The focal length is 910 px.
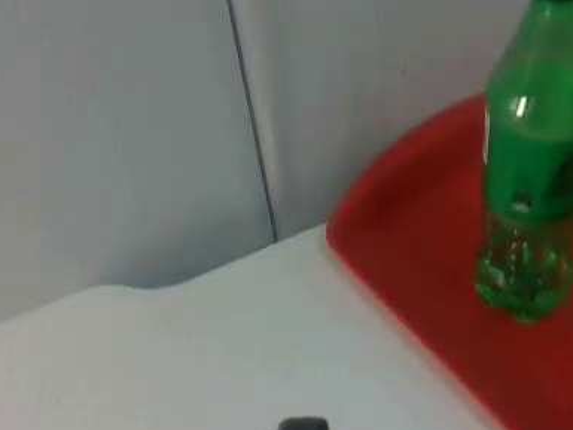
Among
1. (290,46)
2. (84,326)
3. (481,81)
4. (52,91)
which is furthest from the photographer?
(481,81)

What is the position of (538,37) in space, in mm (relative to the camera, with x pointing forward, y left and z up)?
(426, -119, 84)

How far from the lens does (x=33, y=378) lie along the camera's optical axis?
1.905 ft

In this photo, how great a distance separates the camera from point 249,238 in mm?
662

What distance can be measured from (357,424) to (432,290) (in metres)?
0.105

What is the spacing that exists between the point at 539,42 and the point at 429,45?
18.9 centimetres

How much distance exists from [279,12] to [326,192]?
16.4cm

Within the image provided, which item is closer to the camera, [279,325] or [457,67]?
[279,325]

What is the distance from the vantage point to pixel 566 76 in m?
0.432

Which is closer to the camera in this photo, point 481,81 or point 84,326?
point 84,326

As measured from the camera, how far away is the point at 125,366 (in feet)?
1.895

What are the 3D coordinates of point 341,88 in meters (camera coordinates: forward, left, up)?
(0.602, -0.036, 0.084)

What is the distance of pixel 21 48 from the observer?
0.488 metres

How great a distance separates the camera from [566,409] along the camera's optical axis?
51.3 cm

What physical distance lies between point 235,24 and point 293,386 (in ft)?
0.712

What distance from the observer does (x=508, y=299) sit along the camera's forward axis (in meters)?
0.549

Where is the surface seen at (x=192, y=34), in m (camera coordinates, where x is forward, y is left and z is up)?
(0.527, 0.053, 0.102)

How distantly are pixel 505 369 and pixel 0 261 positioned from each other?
314 mm

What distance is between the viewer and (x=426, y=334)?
0.556 m

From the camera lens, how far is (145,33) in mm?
513

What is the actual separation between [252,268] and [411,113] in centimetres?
15.9

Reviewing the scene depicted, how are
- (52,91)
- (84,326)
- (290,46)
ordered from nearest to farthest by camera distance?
(52,91)
(290,46)
(84,326)

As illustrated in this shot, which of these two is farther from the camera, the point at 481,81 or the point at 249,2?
the point at 481,81
